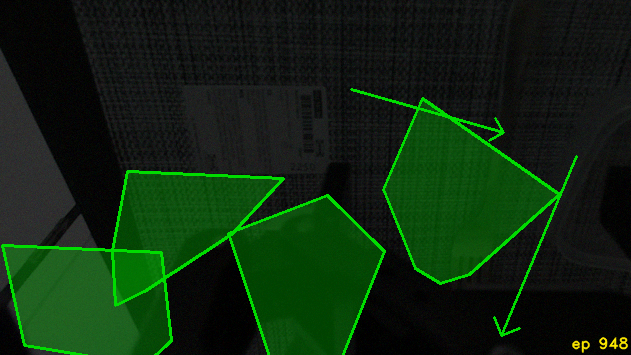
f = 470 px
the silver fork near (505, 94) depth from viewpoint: 20.4 centimeters
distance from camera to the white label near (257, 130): 21.1 centimeters
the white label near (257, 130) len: 6.2 centimeters
